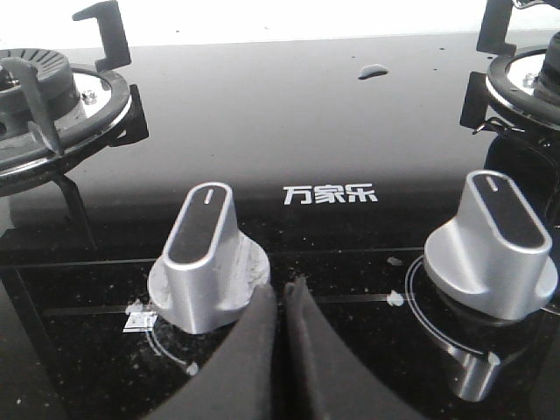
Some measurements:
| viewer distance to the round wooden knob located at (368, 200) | not in frame |
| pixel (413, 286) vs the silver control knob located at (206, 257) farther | pixel (413, 286) |
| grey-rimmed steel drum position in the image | not found |
